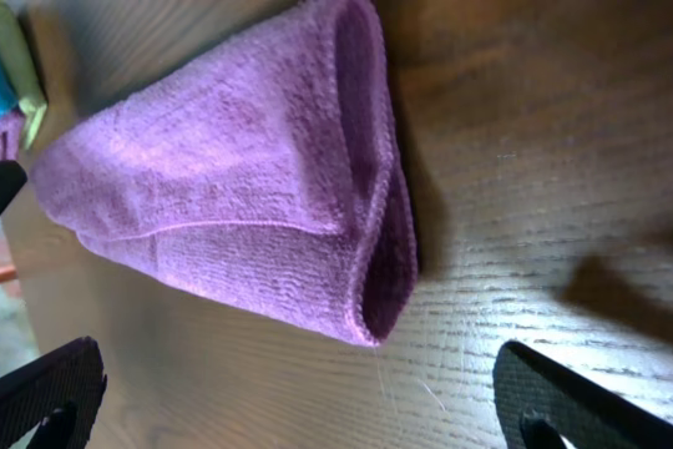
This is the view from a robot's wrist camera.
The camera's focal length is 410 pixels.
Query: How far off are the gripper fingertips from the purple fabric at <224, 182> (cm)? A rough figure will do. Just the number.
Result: 9
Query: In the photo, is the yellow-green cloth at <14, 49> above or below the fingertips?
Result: above
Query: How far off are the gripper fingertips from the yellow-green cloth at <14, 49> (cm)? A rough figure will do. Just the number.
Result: 44
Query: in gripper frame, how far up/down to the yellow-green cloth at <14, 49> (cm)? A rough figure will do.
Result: up 6
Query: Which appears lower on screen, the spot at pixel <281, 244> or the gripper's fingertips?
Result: the gripper's fingertips
